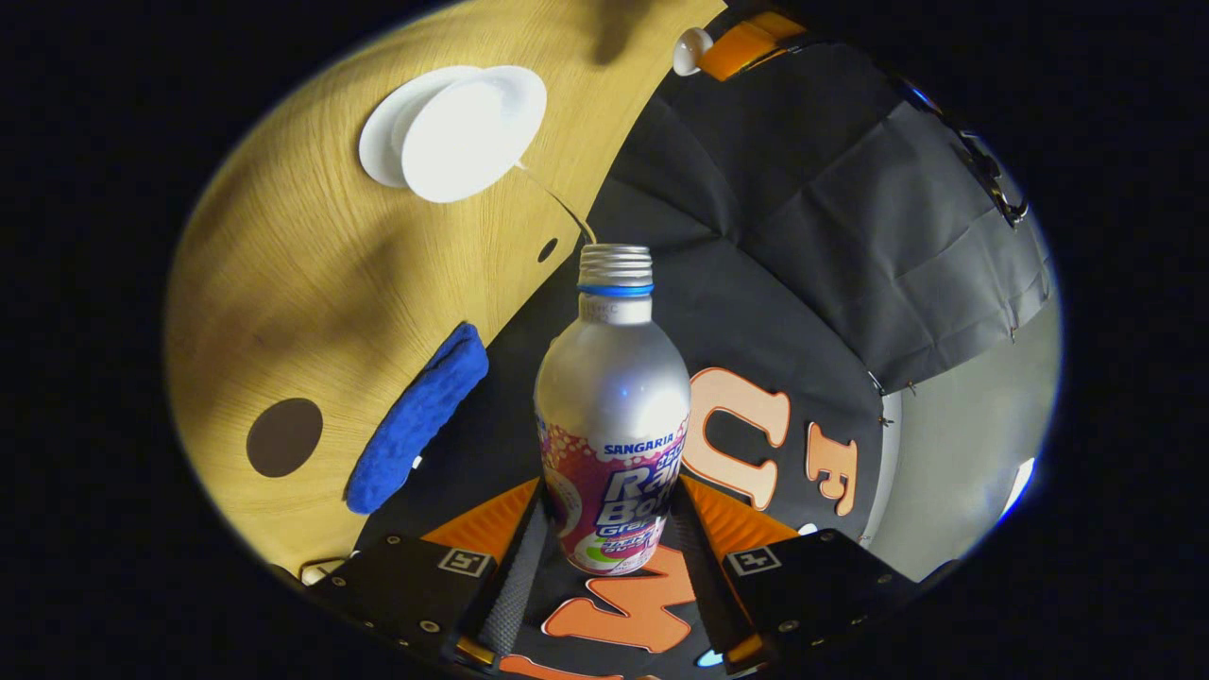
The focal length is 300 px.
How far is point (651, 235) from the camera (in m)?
0.614
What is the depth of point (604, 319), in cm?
9.7
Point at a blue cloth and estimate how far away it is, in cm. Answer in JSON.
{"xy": [455, 369], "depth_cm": 34.0}
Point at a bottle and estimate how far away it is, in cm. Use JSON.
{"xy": [610, 390], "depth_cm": 8.8}
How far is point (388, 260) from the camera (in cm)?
15.9
